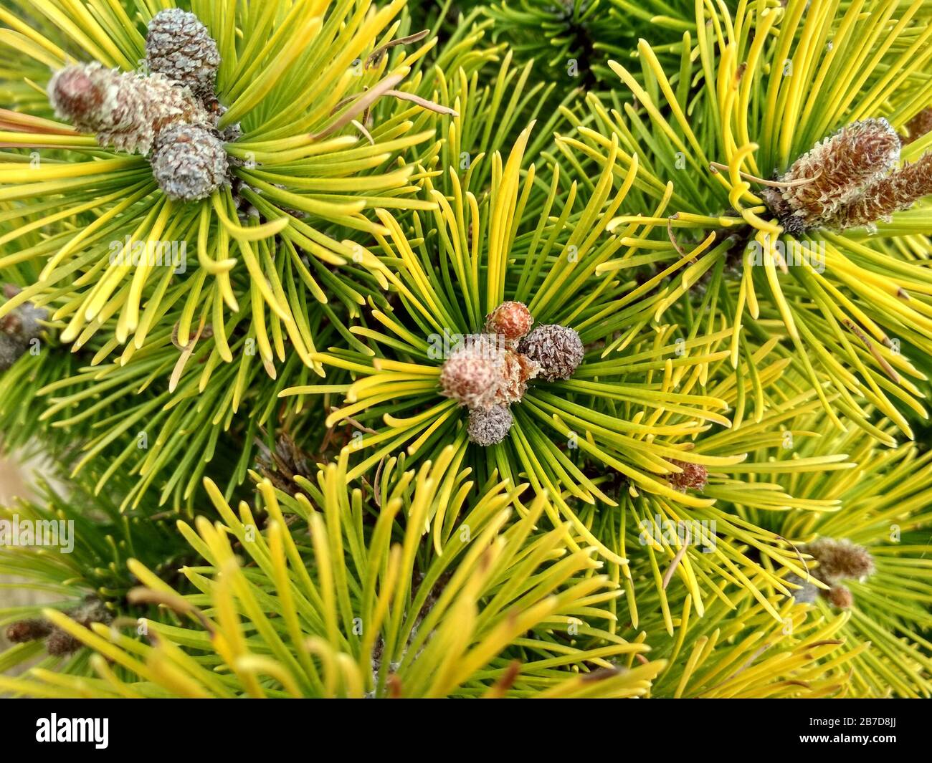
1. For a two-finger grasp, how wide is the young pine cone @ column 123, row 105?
Approximately 0.010 meters
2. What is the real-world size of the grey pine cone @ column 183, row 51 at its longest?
Approximately 0.016 meters
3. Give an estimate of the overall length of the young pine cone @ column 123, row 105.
Approximately 0.023 meters
